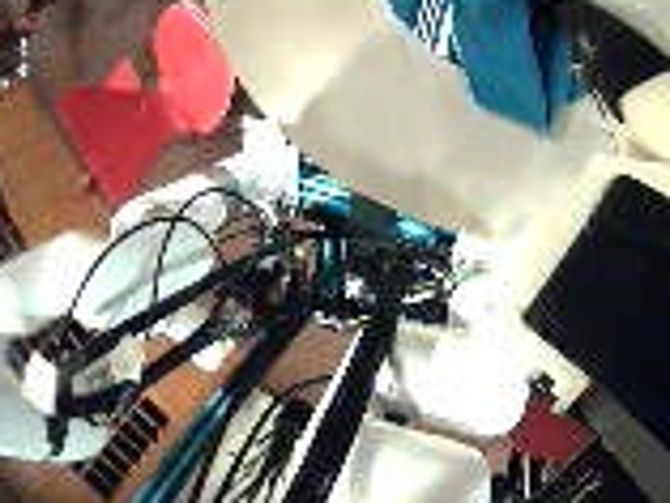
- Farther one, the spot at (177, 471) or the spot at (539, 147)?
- the spot at (177, 471)
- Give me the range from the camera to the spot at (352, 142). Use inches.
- 17.6 inches
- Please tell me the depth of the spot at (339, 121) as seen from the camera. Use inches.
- 17.3 inches
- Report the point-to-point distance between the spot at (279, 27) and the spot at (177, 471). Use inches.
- 29.2 inches
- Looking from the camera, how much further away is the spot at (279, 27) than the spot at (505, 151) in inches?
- 2.9 inches
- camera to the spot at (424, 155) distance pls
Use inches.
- 15.7 inches
